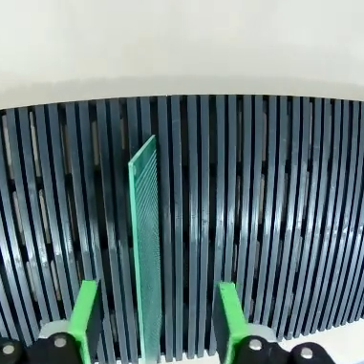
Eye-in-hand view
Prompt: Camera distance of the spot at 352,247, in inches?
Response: The spot at 352,247 sits about 9.2 in away.

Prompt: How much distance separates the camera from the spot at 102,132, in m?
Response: It's about 0.173 m away.

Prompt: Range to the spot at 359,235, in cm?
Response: About 22.9 cm from the camera.

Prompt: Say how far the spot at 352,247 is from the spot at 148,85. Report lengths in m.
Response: My estimate is 0.186 m.

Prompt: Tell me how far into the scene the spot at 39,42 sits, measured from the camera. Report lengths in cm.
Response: Depth: 17.4 cm.

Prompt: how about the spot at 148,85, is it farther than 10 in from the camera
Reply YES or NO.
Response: NO

